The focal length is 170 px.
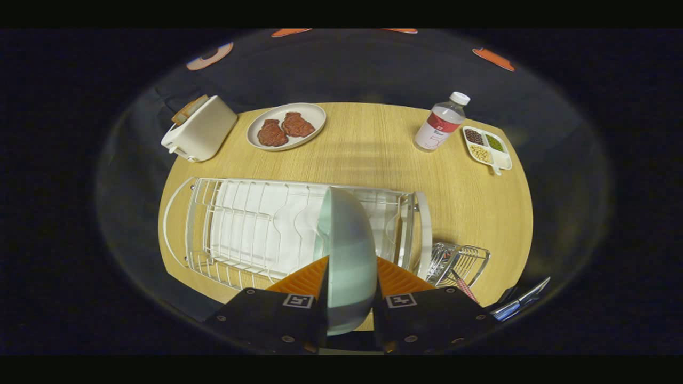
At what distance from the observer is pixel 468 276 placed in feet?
0.90

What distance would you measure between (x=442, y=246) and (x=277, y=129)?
1.460 feet

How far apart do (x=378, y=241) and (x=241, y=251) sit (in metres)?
0.28

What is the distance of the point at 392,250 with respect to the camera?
284 millimetres

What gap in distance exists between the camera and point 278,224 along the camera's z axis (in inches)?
12.34

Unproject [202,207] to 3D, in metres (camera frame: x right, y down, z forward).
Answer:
(-0.364, 0.025, 0.328)

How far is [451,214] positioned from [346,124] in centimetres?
32.0

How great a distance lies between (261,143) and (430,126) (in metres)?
0.36

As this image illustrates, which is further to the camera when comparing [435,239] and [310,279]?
[435,239]

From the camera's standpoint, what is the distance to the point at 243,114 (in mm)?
406

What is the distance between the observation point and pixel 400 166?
13.29 inches

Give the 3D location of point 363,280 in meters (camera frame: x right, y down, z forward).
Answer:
(0.009, 0.054, 0.090)

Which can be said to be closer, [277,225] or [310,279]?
[310,279]

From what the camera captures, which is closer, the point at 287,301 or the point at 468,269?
the point at 287,301

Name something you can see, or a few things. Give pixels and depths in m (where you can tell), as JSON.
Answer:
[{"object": "wire basket", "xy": [459, 261]}, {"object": "divided tray", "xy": [488, 149], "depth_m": 0.317}, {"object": "toaster", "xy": [200, 130]}, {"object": "worktop", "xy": [373, 154], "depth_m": 0.346}, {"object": "handle", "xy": [465, 288]}, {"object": "bottle", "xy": [442, 124], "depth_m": 0.236}]

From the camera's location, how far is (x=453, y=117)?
0.21 metres

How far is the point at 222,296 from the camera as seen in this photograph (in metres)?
0.28

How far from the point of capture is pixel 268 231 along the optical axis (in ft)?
1.02
